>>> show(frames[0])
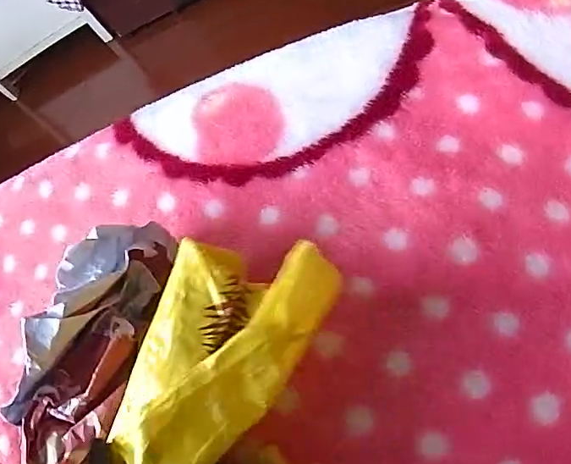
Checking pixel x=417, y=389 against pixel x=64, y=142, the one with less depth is pixel x=417, y=389.
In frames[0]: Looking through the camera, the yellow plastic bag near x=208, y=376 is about 9.6 centimeters away.
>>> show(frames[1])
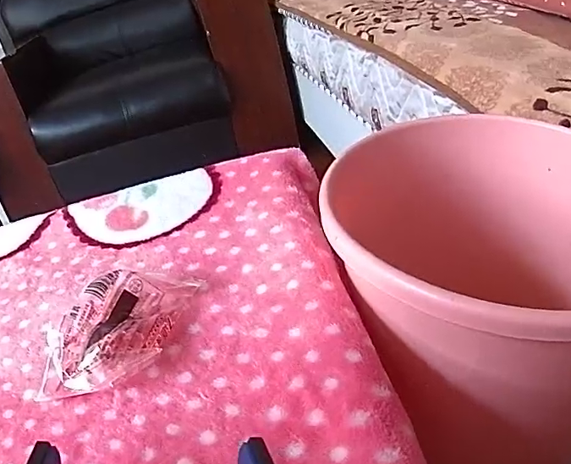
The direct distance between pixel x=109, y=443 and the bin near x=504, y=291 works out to 33.6 centimeters.
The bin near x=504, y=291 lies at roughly 41.1 centimeters from the camera.
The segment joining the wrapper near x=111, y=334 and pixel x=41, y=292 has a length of 10.5 centimeters.
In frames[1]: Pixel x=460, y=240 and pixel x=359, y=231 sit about 11.3 centimeters from each other.
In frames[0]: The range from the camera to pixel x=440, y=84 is 14.7 centimeters.
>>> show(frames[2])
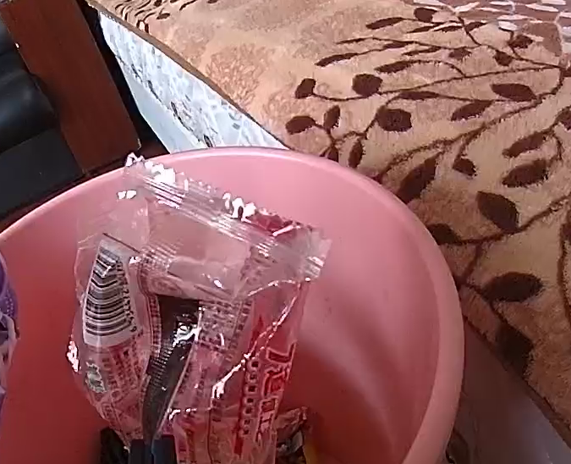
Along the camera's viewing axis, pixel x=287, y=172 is 23.1 centimeters out.
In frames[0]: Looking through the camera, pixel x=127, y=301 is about 12.3 centimeters away.
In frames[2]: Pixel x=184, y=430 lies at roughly 11.8 centimeters from the camera.
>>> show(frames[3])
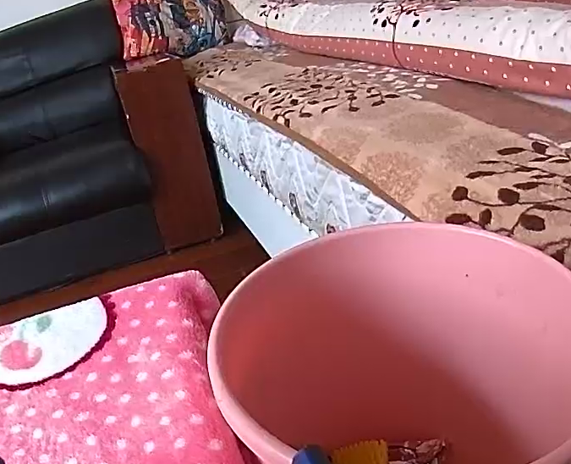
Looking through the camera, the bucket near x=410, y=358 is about 38.0 centimeters away.
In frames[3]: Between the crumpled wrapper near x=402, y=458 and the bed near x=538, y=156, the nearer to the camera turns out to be the crumpled wrapper.
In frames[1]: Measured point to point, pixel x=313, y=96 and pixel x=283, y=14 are 22.9 centimeters apart.
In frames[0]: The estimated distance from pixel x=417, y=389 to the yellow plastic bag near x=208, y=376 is 4.9 centimeters.
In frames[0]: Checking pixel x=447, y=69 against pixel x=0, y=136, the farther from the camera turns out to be pixel x=0, y=136.
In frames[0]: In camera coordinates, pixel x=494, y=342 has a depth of 11.2 centimeters.
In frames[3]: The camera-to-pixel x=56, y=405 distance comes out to 27.9 centimeters.
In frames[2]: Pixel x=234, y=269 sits 12.3 centimeters from the camera.
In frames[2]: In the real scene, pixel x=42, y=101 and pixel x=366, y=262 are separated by 117.6 centimeters, point to point.
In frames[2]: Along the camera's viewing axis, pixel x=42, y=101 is 115.9 centimeters out.
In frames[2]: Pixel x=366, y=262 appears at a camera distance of 21.7 centimeters.
